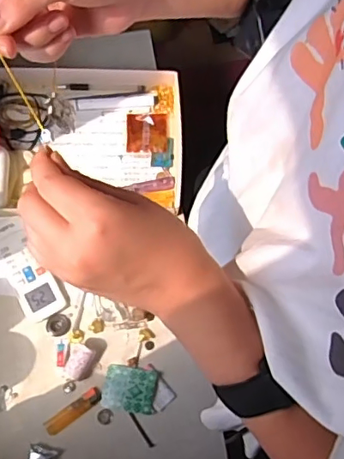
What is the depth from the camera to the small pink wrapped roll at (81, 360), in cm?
69.5
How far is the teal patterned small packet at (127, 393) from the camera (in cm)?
70.6
